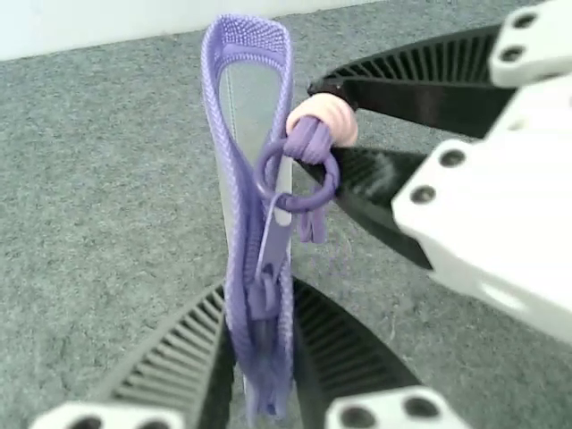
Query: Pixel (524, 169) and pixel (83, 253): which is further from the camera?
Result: Pixel (83, 253).
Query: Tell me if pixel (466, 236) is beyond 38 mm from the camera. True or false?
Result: True.
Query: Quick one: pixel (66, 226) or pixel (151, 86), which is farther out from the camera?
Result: Pixel (151, 86).
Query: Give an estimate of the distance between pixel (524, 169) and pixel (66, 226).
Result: Around 321 mm.
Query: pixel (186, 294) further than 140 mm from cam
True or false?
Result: True.
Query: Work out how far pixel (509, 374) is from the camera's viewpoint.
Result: Around 314 mm.
